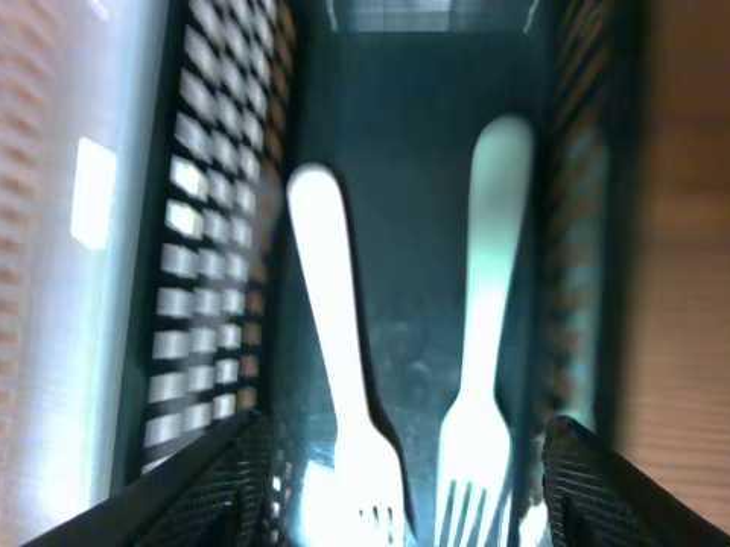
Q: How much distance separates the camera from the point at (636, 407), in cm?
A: 17.8
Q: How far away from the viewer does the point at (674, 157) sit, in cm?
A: 17.7
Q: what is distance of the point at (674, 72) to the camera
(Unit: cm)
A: 17.8
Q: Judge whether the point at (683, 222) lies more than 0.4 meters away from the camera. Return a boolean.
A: false
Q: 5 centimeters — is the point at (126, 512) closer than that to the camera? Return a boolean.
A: false
